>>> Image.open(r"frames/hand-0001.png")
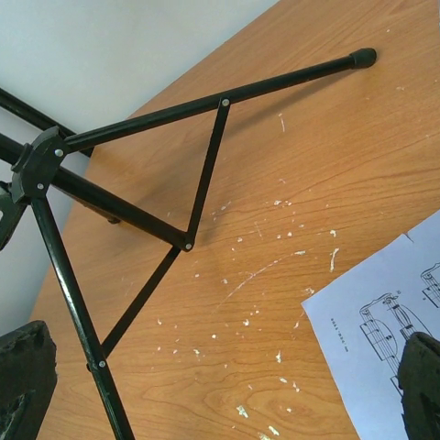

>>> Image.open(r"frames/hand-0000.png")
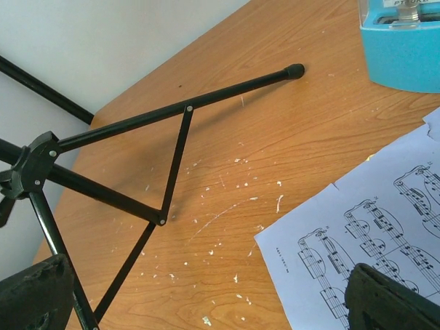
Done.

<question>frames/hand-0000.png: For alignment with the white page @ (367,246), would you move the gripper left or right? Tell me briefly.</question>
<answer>For the white page @ (367,246), it's right.</answer>
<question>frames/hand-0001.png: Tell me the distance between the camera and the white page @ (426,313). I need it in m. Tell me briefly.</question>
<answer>Maybe 0.222 m.</answer>
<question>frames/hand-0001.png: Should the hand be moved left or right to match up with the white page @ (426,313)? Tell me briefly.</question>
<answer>That's right.</answer>
